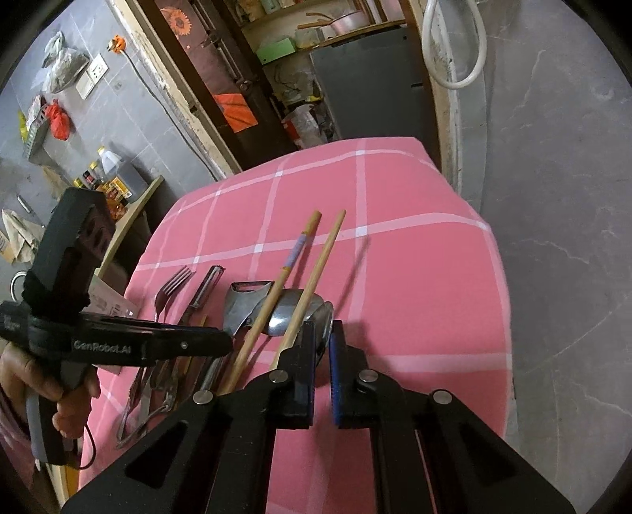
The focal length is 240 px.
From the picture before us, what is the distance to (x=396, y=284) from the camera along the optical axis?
145 mm

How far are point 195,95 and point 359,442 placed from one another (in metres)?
0.829

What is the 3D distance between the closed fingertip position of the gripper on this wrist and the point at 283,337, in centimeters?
3.3

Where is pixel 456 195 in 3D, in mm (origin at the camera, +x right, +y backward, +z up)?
(112, -167, 57)

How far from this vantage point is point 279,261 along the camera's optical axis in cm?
20.6

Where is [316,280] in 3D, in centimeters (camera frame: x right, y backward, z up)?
(0.0, -16.8, -1.0)

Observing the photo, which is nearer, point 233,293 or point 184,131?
point 233,293

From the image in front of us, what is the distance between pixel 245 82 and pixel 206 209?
121.6 cm

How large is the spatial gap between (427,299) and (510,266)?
73.7 cm

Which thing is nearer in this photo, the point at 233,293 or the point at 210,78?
the point at 233,293

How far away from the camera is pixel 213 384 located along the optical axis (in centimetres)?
15.5

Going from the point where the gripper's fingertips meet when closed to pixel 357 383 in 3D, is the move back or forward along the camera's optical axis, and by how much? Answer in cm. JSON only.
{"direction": "back", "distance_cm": 5.4}

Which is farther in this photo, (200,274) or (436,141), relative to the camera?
(436,141)

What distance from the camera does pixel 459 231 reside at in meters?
0.147

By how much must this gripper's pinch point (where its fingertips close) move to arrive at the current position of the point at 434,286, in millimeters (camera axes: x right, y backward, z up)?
(69, -4, 24)

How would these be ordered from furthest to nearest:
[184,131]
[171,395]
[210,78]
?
[210,78], [184,131], [171,395]

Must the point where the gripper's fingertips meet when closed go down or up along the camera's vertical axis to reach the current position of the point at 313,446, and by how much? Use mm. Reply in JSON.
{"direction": "down", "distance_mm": 62}

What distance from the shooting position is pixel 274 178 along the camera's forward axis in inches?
10.79

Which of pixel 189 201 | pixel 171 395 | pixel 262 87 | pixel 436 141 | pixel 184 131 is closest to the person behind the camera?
pixel 171 395

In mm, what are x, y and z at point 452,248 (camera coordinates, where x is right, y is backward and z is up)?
(89, -142, 12)

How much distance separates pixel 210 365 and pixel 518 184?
735 millimetres

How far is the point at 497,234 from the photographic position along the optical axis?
665 millimetres

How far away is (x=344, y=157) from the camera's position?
0.242m

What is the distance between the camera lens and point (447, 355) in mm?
107

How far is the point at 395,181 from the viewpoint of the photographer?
7.79 inches

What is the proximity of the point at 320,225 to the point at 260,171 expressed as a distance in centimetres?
15.5

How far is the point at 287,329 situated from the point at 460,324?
0.105 metres
